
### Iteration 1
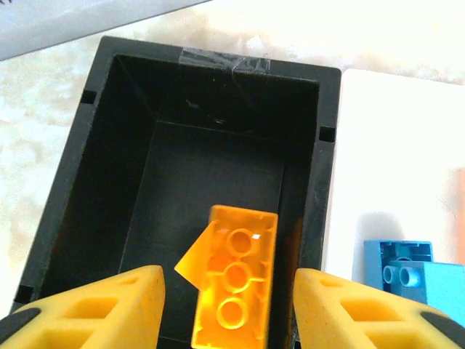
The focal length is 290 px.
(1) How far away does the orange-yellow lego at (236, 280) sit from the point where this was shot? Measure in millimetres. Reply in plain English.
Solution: That's 130 millimeters.

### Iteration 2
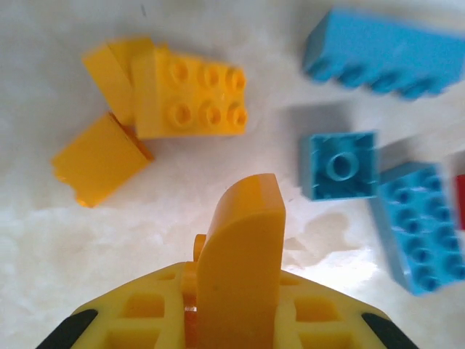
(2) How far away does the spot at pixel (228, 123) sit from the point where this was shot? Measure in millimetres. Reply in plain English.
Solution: I'd say 130 millimeters.
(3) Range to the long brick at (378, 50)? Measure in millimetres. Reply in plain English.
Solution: I'd estimate 119 millimeters.
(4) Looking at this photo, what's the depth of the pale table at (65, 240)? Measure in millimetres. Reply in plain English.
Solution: Approximately 159 millimeters.
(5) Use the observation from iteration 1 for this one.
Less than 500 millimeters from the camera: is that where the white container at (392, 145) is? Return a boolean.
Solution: true

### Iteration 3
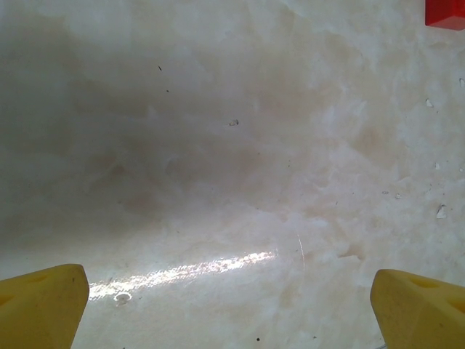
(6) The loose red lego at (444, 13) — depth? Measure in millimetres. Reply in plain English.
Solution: Depth: 209 millimeters.
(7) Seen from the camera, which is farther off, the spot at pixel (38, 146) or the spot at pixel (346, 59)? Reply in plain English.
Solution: The spot at pixel (346, 59) is further away.
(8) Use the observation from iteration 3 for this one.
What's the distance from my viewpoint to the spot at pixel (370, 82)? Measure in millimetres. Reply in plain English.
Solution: Maybe 199 millimeters.

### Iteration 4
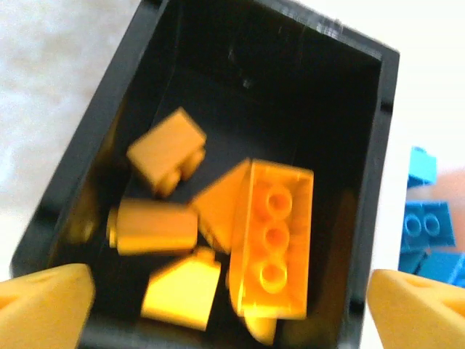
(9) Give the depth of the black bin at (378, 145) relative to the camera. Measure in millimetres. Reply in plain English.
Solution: That's 126 millimeters.
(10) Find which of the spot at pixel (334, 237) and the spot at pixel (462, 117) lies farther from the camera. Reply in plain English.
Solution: My answer is the spot at pixel (462, 117).
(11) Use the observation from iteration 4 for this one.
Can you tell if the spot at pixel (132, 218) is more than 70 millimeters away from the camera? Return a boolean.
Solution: true
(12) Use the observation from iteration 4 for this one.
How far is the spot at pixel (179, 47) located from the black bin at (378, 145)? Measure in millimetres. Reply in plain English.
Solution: I get 124 millimeters.
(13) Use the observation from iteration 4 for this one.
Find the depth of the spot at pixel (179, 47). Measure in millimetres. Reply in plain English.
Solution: 171 millimeters, roughly.
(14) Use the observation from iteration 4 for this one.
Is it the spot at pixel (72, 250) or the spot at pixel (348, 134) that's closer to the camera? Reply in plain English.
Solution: The spot at pixel (72, 250).
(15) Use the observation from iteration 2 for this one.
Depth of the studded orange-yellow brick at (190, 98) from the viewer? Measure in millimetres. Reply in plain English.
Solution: Its depth is about 115 millimeters.
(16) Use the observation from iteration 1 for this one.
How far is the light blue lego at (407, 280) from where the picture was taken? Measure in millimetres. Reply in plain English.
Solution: Looks like 144 millimeters.
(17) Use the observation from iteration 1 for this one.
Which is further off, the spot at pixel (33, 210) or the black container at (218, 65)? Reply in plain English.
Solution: The spot at pixel (33, 210) is deeper.
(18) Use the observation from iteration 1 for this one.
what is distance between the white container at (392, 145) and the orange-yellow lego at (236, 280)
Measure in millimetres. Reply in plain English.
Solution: 153 millimeters
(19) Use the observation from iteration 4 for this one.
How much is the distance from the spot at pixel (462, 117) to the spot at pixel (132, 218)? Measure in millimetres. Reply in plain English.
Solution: 292 millimeters
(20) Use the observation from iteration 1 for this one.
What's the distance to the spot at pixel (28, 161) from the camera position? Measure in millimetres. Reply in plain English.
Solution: 212 millimeters, roughly.
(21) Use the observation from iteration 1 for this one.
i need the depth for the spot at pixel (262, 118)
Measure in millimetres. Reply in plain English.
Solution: That's 180 millimeters.
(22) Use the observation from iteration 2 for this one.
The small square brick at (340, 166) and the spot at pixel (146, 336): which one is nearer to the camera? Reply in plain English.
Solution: The spot at pixel (146, 336) is closest.
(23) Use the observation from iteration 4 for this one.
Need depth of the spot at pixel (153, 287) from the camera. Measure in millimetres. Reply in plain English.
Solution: I'd say 131 millimeters.
